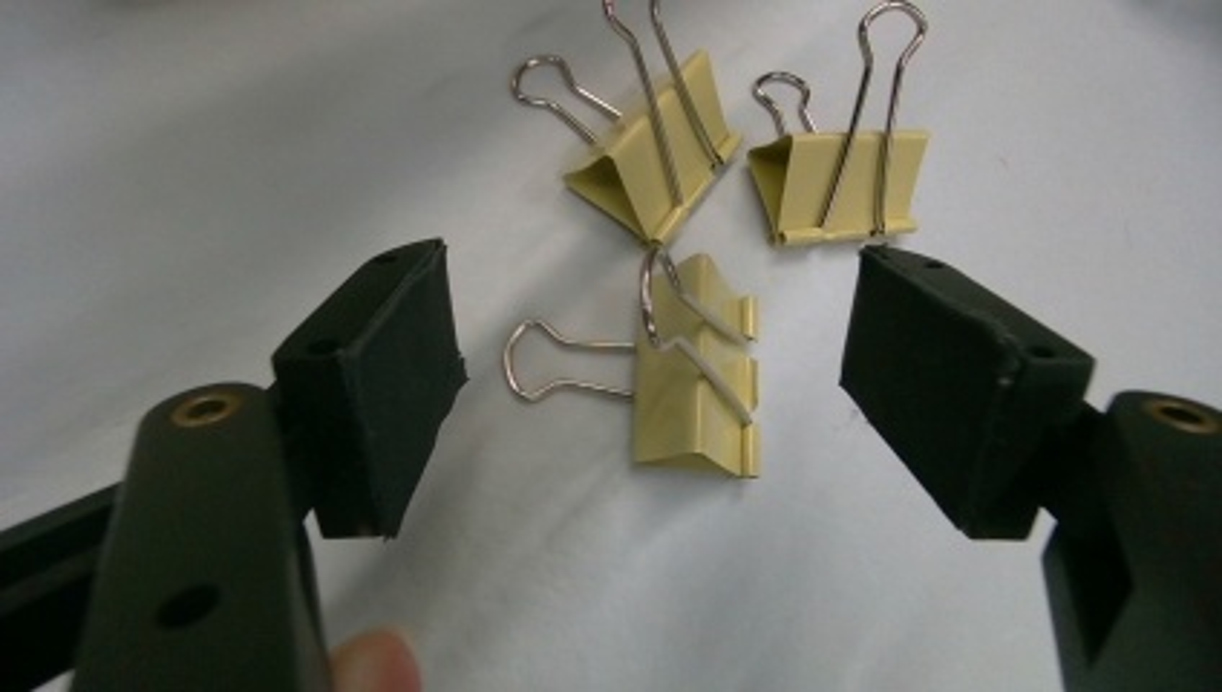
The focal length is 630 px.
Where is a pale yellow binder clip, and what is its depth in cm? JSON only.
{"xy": [693, 396], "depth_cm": 11.9}
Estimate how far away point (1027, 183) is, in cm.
19.5
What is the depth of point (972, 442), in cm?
8.0
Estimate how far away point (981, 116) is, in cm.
20.0
